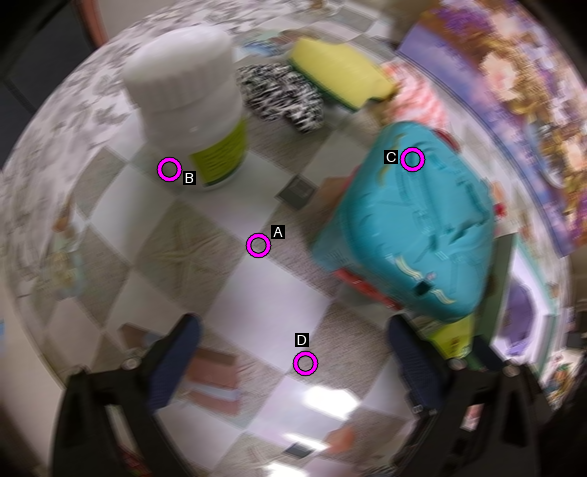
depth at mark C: 7.5 centimeters
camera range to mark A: 14.9 centimeters
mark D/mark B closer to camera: mark B
